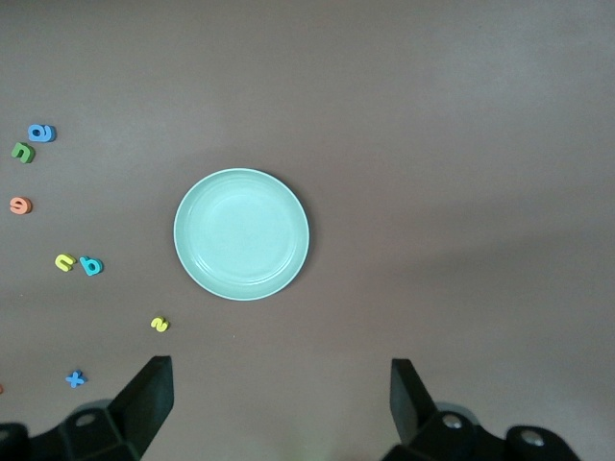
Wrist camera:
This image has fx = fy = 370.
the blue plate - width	19.8 centimetres
